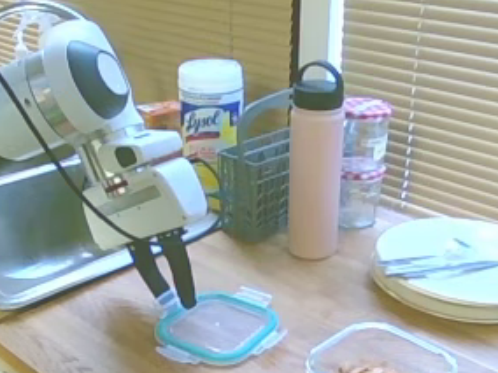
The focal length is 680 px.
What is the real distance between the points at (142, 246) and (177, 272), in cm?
6.9
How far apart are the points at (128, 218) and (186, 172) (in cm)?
10.9
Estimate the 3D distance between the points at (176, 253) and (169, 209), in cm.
6.5
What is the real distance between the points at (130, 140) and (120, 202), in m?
0.088
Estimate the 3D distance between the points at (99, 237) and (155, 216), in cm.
13.4
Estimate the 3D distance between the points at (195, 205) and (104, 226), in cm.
16.8
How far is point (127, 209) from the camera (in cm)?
81.9
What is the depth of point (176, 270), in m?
0.814
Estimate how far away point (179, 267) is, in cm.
81.4
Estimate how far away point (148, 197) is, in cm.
78.6
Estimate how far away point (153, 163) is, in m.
0.749
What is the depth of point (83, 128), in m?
0.705
